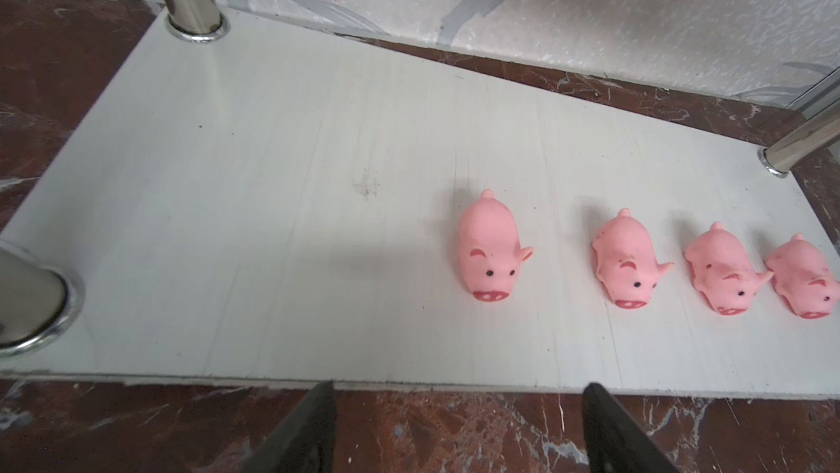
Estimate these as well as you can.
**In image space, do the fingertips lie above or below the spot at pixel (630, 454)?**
Above.

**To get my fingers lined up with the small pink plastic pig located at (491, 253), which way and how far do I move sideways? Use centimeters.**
Right: 1.4 cm.

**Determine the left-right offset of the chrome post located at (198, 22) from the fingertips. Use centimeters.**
Left: 14.7 cm.

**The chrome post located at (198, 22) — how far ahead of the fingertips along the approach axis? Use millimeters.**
160 mm.

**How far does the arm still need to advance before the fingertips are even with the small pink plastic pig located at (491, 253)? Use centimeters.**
7.4 cm.

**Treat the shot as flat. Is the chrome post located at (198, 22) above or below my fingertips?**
Above.

